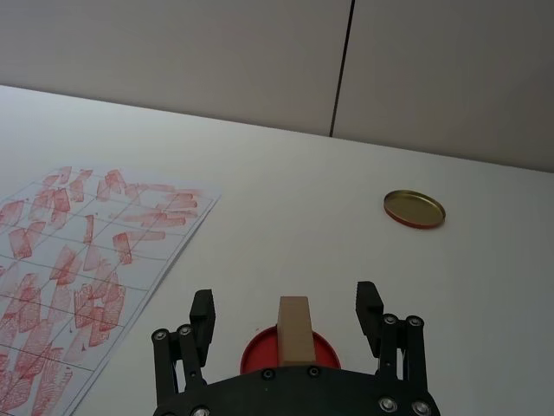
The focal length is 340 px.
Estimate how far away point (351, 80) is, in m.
0.464
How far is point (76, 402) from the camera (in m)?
0.195
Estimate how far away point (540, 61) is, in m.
0.401
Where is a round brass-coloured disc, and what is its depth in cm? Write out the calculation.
Location: (412, 208)
Edge pixels: (385, 199), (444, 219)
Size in the image = sqrt((444 - 385)**2 + (219 - 199)**2) = 62 px
Real size ~ 6.3 cm
Distance from the camera = focal length * real size / size in the image = 340 * 6.3 / 62 = 34.5 cm
